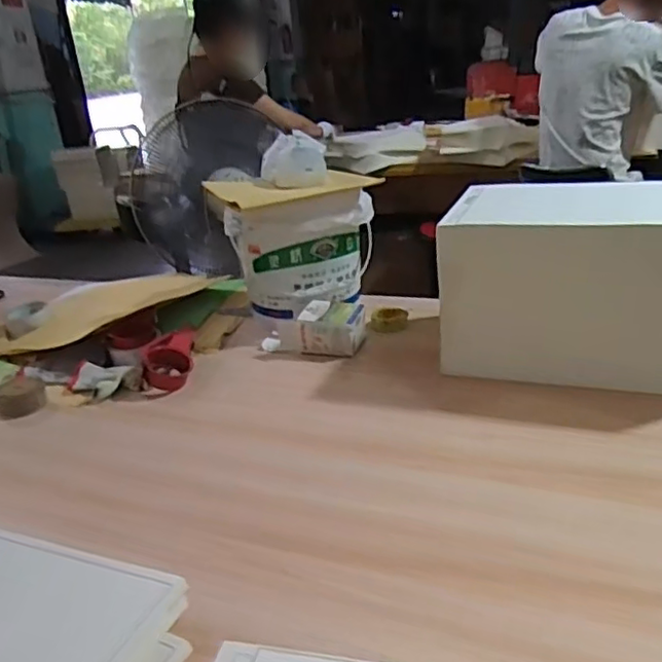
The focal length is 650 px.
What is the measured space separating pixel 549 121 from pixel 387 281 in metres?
0.839

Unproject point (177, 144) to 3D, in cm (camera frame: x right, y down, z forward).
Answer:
(-54.5, -66.2, 229.0)

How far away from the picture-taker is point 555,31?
6.788ft

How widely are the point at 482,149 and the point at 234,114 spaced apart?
0.874 metres

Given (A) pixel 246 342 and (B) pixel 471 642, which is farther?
(A) pixel 246 342

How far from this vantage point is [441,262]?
0.900m

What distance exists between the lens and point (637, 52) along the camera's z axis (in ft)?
6.432

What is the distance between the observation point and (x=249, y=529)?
724 mm

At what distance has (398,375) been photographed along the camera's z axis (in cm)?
97.7

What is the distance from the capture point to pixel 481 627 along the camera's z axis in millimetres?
572

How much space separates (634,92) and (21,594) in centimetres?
220.0

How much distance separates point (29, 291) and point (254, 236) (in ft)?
2.322

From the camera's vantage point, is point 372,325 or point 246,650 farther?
point 372,325

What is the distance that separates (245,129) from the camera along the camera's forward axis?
2.261 meters

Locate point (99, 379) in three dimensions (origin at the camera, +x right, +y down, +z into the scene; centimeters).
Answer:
(-35.4, 7.5, 98.6)

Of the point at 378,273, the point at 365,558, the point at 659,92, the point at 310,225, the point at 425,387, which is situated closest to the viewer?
the point at 365,558

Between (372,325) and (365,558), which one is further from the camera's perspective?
(372,325)

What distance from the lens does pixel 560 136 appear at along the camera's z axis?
6.721 ft

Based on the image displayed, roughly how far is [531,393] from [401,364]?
212 millimetres

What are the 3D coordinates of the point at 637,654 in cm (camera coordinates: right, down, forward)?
(24.8, 26.1, 52.1)

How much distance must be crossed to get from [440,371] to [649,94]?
1.619 meters

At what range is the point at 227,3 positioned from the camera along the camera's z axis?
225.1cm

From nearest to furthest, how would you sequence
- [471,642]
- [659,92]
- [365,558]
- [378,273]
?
[471,642], [365,558], [659,92], [378,273]
